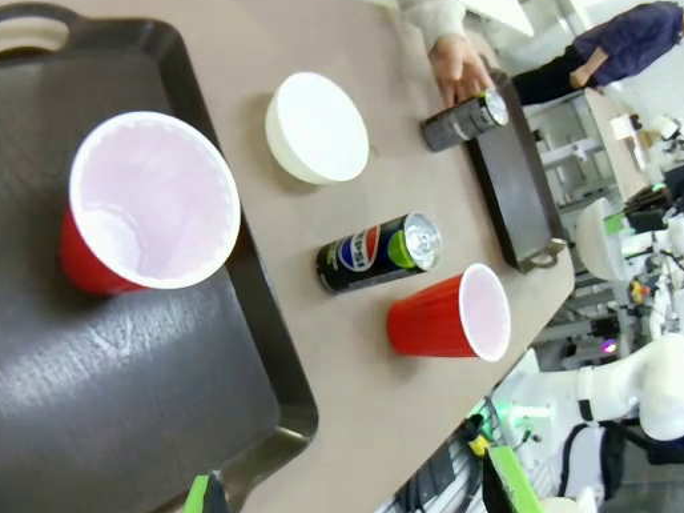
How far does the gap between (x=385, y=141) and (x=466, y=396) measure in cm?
34.2

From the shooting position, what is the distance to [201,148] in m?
0.27

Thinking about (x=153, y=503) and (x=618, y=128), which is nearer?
(x=153, y=503)

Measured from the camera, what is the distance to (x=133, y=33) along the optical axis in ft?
1.19

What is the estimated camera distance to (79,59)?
0.34 m

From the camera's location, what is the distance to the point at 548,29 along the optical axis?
342.8cm

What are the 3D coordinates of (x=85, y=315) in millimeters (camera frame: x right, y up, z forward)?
(-180, -39, 305)

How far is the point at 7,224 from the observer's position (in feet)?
0.90

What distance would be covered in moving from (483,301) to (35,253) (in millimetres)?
407

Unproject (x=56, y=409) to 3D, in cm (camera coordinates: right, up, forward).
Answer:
(-19.1, -10.0, 27.3)

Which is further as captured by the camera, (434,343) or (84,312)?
(434,343)

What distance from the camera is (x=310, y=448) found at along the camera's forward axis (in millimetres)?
418

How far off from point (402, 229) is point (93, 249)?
0.24 m

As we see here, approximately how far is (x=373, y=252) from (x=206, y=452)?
218 millimetres

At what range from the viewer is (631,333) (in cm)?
223.9

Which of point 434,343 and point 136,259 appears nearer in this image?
point 136,259

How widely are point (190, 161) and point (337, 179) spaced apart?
0.20 metres

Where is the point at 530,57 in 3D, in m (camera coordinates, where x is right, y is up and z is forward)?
(1.541, 1.632, 3.530)

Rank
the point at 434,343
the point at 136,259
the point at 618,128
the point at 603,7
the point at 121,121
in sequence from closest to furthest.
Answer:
the point at 121,121
the point at 136,259
the point at 434,343
the point at 618,128
the point at 603,7

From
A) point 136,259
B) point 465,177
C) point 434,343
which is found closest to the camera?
point 136,259

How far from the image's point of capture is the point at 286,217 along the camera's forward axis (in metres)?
0.47

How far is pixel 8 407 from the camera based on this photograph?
0.25 meters

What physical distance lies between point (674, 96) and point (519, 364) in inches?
128.42
